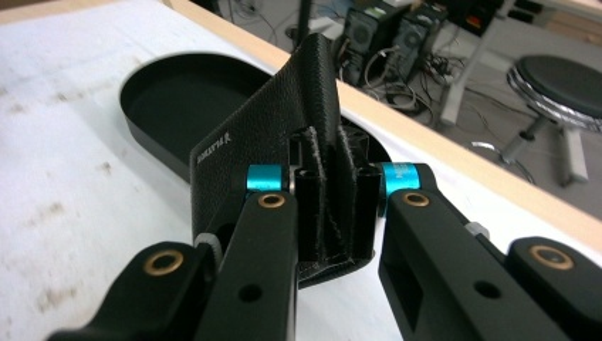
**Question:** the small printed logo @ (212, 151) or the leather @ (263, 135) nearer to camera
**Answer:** Closer: the leather

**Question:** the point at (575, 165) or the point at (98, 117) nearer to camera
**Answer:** Closer: the point at (98, 117)

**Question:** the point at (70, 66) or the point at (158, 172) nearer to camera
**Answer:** Closer: the point at (158, 172)

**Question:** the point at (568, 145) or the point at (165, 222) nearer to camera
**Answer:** Closer: the point at (165, 222)

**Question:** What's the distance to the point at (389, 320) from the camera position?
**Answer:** 22.4 centimetres or so.

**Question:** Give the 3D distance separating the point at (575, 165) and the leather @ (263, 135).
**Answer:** Just about 180.8 centimetres.

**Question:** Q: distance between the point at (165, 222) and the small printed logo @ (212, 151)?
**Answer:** Around 11.9 centimetres, point to point.

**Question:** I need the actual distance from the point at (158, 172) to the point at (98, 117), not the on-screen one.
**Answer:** Close to 10.3 centimetres.

